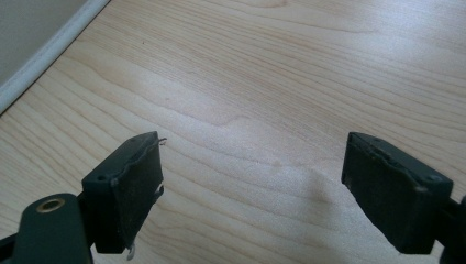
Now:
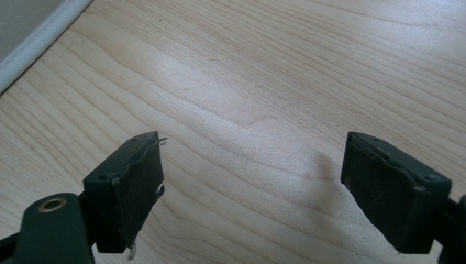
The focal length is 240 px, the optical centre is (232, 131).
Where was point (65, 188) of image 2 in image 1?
[61, 192]
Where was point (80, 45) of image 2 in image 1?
[73, 68]
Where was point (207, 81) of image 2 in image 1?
[185, 91]
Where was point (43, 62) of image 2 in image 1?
[39, 84]
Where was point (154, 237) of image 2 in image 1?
[143, 229]
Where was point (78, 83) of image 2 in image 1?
[71, 100]
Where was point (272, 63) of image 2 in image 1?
[241, 71]
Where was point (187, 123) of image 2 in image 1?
[169, 128]
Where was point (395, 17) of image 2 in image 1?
[343, 26]
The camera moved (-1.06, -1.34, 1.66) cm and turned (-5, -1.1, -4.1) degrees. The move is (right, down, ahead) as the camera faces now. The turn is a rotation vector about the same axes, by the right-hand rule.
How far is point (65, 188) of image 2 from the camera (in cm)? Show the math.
Match in image 1: (61, 192)
Lens distortion: small
Corrected for the turn = (61, 192) rotated by (5, 1.1, 4.1) degrees = (67, 158)
Shift in y = 158 - 188 = -30 px
Pixels from centre = 158 - 131 = 27 px
Depth = (focal length * move down - pixels from centre * move ahead) / shift = (240 * (-1.34) - 27 * 1.66) / (-30) = (-321.6 - 44.82) / (-30) = -366.42 / (-30) = 12.2 cm
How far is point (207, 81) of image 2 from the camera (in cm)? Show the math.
Match in image 1: (185, 91)
Lens distortion: small
Corrected for the turn = (185, 91) rotated by (5, 1.1, 4.1) degrees = (193, 66)
Shift in y = 66 - 81 = -15 px
Pixels from centre = 66 - 131 = -65 px
Depth = (focal length * move down - pixels from centre * move ahead) / shift = (240 * (-1.34) - (-65) * 1.66) / (-15) = (-321.6 - (-107.9)) / (-15) = -213.7 / (-15) = 14.2 cm
